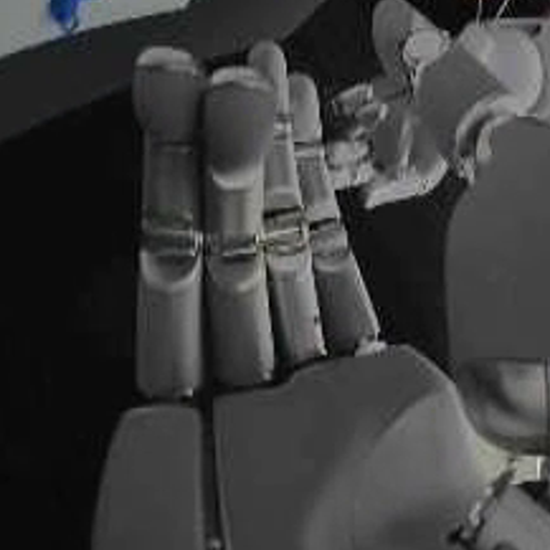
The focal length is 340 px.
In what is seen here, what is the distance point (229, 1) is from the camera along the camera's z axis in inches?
16.11

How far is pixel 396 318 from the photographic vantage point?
1294mm

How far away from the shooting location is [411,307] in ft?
4.540

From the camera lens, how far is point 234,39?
545mm

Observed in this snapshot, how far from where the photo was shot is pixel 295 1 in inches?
22.26

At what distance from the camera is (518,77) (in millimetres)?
246

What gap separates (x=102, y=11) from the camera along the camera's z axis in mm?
257

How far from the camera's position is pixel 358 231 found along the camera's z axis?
1.282 meters
